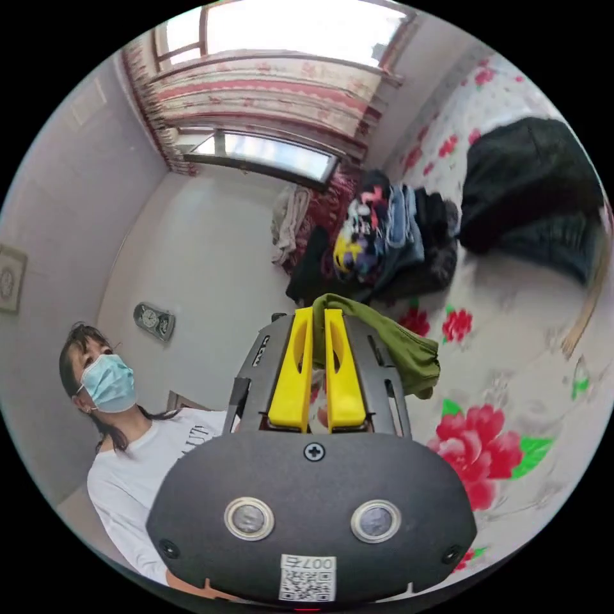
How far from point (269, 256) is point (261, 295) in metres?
0.439

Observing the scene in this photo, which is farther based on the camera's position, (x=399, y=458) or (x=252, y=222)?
(x=252, y=222)

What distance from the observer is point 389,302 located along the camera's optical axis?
2.838ft

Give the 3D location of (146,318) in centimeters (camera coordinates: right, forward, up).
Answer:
(-187.9, 161.2, -5.7)

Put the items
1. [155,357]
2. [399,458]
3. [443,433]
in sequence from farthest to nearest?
[155,357]
[443,433]
[399,458]

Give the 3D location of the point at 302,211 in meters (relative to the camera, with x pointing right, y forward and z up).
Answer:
(-0.043, 1.469, 0.923)

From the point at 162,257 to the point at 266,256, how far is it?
1.316 m

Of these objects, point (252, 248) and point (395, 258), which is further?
point (252, 248)

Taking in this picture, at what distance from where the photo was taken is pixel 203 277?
173.1cm

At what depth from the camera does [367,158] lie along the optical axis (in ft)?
4.381

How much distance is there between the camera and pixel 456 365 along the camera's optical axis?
40.1 centimetres

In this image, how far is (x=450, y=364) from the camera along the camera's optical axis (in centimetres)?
42.5

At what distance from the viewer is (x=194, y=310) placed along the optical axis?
66.65 inches

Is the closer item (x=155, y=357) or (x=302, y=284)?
(x=302, y=284)

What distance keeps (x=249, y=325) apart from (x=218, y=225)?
1223 millimetres

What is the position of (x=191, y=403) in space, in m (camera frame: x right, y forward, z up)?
(-1.308, 1.641, -1.017)

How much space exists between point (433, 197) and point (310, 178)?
1.396 metres

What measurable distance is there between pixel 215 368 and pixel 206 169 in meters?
2.683

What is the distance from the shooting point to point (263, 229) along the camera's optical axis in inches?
73.90

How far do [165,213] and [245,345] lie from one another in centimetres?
208.2

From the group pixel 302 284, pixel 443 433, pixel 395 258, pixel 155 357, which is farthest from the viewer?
pixel 155 357

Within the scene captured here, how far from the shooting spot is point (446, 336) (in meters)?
0.476

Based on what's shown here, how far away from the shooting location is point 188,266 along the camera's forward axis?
171.8cm
